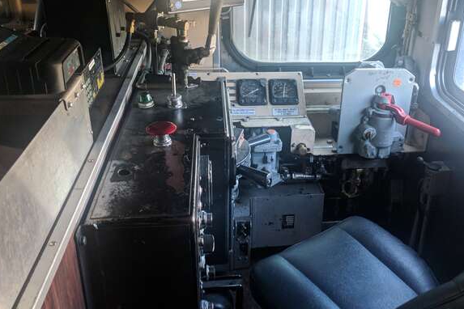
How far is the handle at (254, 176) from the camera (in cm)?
166.0
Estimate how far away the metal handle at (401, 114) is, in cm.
171.9
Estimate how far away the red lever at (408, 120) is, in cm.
171.9
